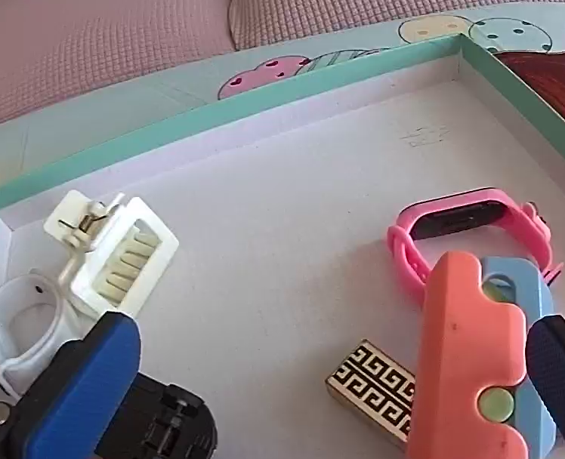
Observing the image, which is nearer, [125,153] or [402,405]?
[402,405]

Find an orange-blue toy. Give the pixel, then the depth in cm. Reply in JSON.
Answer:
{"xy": [476, 373], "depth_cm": 11.6}

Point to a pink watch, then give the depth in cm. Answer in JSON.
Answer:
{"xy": [464, 226], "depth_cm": 17.7}

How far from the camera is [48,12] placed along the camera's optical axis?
49.2 cm

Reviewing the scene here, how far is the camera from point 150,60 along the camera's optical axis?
386 mm

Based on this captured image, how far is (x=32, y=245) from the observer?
0.235 metres

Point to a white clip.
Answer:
[117,252]

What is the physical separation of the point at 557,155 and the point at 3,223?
0.297 metres

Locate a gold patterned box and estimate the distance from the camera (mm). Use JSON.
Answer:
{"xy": [378, 384], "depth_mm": 141}

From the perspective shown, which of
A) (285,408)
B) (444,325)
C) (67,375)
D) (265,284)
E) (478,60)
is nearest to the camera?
(67,375)

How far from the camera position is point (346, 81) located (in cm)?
23.6

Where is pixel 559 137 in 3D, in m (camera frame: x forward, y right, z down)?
(0.180, 0.124, -0.040)

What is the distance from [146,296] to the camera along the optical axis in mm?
197

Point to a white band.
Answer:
(23, 331)

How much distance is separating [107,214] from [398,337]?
11.9 centimetres

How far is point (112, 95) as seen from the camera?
322 mm

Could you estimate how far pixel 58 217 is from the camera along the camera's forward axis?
0.175m

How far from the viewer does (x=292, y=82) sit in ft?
0.754

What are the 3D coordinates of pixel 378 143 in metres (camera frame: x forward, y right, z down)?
(0.228, 0.048, -0.043)

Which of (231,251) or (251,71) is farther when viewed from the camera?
(251,71)

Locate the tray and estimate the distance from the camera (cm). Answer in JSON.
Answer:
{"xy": [291, 191], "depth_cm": 22.0}

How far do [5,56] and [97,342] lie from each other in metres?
0.489
